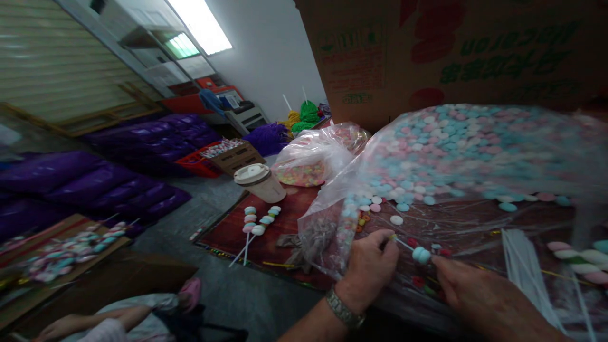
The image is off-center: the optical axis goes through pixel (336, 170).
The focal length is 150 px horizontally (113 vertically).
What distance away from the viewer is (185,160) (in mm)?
1776

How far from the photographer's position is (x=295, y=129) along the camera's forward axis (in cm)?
178.2

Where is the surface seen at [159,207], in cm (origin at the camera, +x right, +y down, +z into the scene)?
(-150.4, 41.5, 129.9)

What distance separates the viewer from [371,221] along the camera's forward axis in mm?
354

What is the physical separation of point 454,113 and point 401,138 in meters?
0.164

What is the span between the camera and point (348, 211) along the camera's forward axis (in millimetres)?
369

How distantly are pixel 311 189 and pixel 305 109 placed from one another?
5.598ft

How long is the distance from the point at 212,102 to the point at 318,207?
229.7cm

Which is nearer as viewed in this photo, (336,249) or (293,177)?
(336,249)

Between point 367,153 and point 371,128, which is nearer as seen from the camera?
point 367,153

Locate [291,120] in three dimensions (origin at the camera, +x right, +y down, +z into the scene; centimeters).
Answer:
(-56.7, -85.4, 192.6)

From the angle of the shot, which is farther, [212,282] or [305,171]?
[212,282]

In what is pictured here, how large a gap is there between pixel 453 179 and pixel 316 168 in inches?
14.90

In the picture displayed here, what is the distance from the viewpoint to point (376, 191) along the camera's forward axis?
387 millimetres

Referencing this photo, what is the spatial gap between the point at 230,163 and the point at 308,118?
1.076 meters

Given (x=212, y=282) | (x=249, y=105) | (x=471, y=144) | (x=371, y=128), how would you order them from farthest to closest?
(x=249, y=105), (x=212, y=282), (x=371, y=128), (x=471, y=144)

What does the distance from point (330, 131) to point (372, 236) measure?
0.493 m

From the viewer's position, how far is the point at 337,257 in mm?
293

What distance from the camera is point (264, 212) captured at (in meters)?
0.426

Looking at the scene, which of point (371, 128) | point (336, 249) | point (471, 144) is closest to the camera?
point (336, 249)

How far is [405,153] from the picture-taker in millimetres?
415

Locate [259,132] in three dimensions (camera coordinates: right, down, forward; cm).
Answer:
(-98.9, -67.0, 198.0)

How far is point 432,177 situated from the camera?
39.8 centimetres
